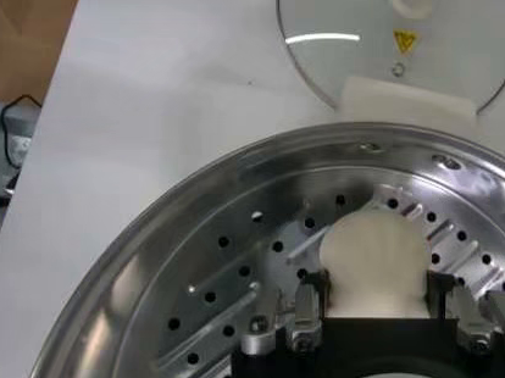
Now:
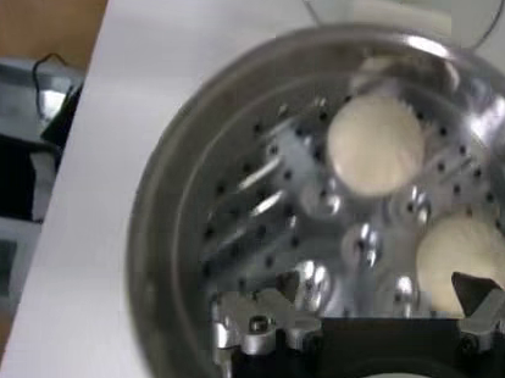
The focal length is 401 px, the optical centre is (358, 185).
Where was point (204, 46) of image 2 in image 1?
[173, 109]
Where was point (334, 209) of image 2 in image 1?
hidden
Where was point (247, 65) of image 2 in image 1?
[200, 182]
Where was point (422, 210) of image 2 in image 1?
hidden
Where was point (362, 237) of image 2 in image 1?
hidden
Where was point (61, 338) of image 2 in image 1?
out of view
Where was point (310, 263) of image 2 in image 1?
out of view
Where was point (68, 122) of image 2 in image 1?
hidden
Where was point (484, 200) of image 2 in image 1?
out of view
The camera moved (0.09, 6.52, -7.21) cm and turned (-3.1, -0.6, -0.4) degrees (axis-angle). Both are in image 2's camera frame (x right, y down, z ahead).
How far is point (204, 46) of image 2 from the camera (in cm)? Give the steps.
Match in image 1: (173, 109)
Lens distortion: small
Without the rotation = (173, 109) rotated by (3.1, 0.6, 0.4) degrees = (177, 85)
Disparity in y = 85 - 46 = 39 px
Pixels from centre = 85 - 185 = -100 px
Depth = (focal length * move down - pixels from centre * move ahead) / disparity = (401 * 6.52 - (-100) * (-7.21)) / 39 = (2614.52 - 721) / 39 = 1893.52 / 39 = 48.6 cm
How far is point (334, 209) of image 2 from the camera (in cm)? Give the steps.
Match in image 1: hidden, so can't triangulate
Depth by eye: about 32.4 cm
